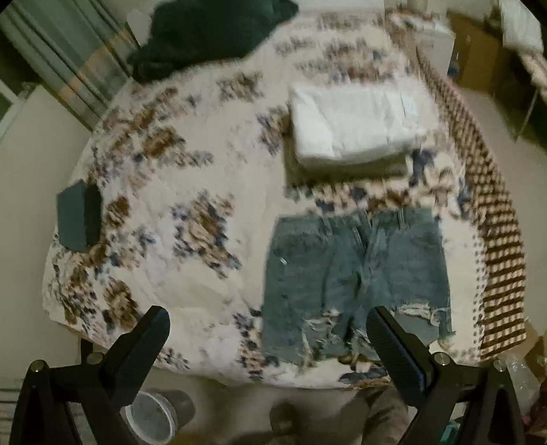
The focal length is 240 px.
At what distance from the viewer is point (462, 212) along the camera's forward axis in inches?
20.56

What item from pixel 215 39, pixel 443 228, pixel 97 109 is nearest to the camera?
pixel 443 228

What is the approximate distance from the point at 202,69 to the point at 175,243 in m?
0.999

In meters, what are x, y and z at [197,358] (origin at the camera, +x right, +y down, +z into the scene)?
(-0.209, 0.376, 0.568)

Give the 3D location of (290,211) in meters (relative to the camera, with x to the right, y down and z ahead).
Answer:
(0.047, -0.029, 0.648)

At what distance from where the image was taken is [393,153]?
0.544 m

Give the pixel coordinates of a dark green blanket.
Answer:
[210,26]

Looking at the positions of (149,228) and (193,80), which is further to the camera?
(193,80)

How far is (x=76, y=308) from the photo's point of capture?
725 millimetres

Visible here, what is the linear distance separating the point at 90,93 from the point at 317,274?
1870 mm

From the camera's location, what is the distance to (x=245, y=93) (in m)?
0.901

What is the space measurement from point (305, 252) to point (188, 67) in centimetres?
125.4

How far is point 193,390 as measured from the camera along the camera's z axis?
930 mm

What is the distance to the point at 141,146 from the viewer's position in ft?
3.104

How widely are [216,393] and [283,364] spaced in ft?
2.238

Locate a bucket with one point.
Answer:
(151, 418)

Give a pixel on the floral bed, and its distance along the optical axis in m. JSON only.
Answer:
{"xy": [186, 222], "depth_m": 0.718}

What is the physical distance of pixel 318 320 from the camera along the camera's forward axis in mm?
531

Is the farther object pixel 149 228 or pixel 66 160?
pixel 66 160

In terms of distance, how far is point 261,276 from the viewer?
0.605m
